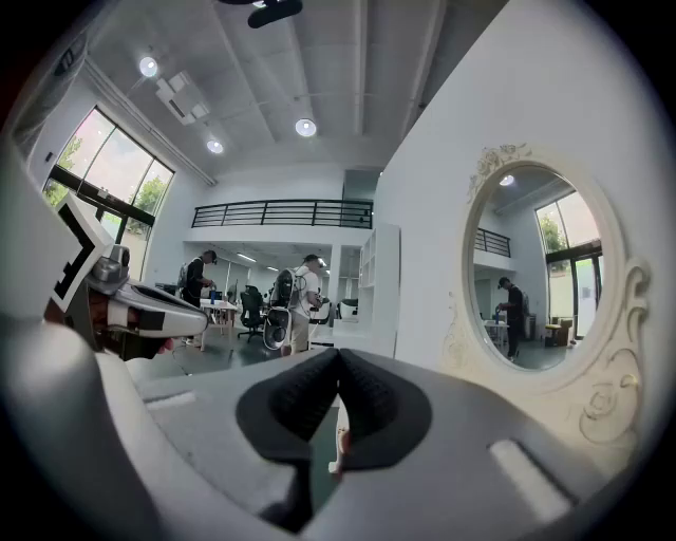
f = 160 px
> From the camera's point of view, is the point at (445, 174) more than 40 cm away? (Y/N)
Y
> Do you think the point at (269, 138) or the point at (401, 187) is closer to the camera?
Closer: the point at (401, 187)
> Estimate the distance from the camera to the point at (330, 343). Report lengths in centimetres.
141 cm.
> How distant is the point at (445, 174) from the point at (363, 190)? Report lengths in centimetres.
412 cm or so.
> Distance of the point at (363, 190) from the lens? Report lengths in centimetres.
430 cm or so.
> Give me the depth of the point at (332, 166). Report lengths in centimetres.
414 cm or so.
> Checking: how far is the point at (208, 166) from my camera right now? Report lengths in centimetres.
About 403 cm.
